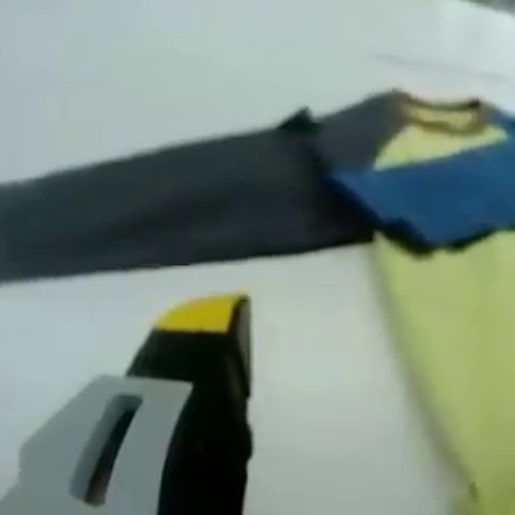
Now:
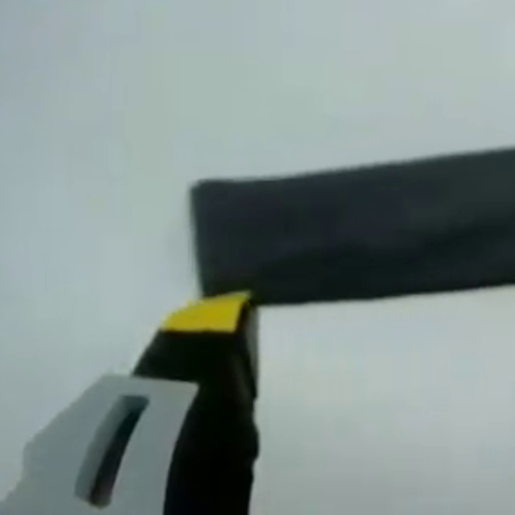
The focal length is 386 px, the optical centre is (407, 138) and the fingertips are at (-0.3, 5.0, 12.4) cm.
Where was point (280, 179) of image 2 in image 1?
[47, 177]
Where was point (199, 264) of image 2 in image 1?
out of view
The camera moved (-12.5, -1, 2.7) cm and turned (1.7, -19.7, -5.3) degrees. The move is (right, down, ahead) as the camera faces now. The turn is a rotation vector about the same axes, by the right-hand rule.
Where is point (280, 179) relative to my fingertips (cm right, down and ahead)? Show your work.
In image 1: (47, 177)
Lens distortion: too large to triangulate
Estimated depth: about 23.5 cm
Right of the camera: about -8.1 cm
Down from the camera: about 2.6 cm
From the fingertips = (right, down, depth) - fingertips = (-8.1, 2.6, 23.5) - (-0.3, 5.0, 12.4) = (-7.8, -2.4, 11.1) cm
Between the fingers? no
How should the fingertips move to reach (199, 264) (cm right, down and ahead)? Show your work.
In image 1: out of view, so can't triangulate
Estimated depth: about 17.1 cm
Right of the camera: about -10.8 cm
Down from the camera: about 6.5 cm
From the fingertips = (right, down, depth) - fingertips = (-10.8, 6.5, 17.1) - (-0.3, 5.0, 12.4) = (-10.5, 1.5, 4.7) cm
Between the fingers? no
